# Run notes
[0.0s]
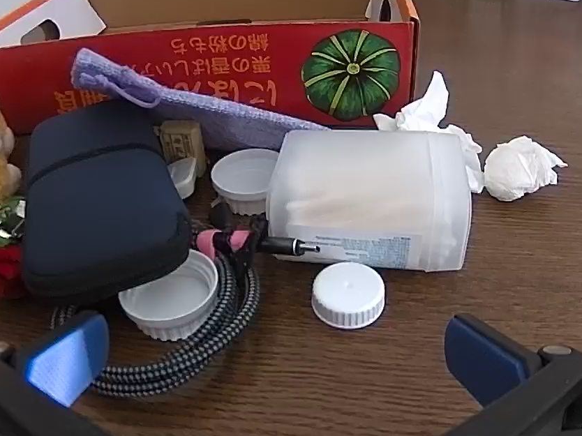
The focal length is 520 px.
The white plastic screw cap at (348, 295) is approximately 3.0 cm in width.
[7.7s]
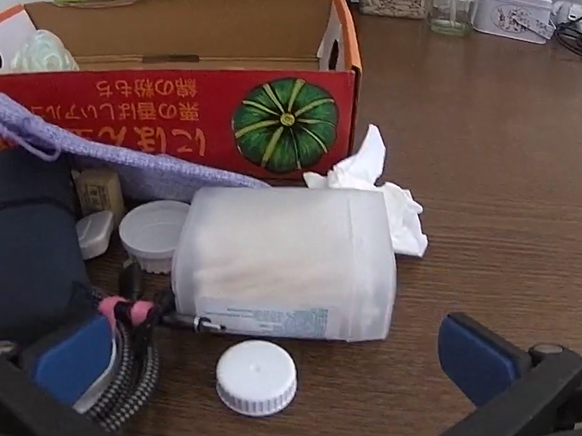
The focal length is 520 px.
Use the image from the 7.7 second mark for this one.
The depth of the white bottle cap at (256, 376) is 18.2 cm.
